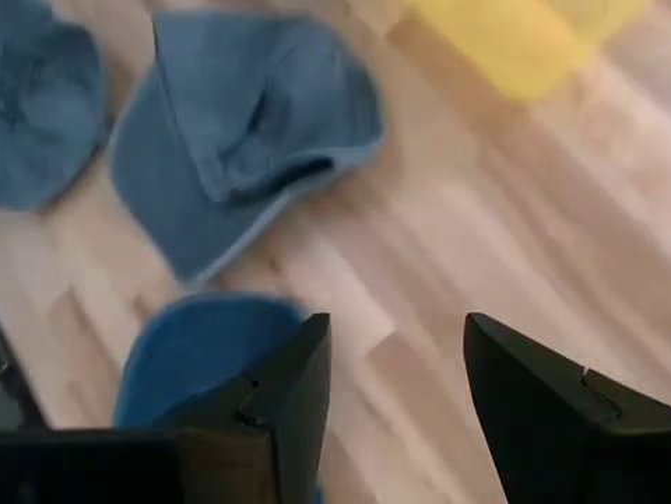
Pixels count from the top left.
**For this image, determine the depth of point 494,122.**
31.0cm

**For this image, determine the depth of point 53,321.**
44.6cm

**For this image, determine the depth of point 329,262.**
34.8cm

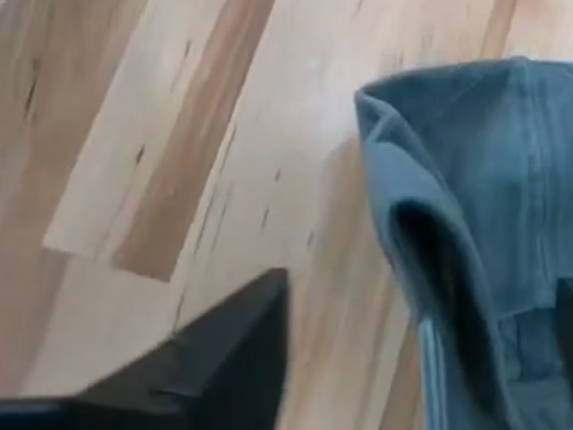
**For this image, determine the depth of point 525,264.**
20.8cm

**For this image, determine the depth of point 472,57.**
23.8cm

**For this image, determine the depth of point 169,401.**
6.3cm

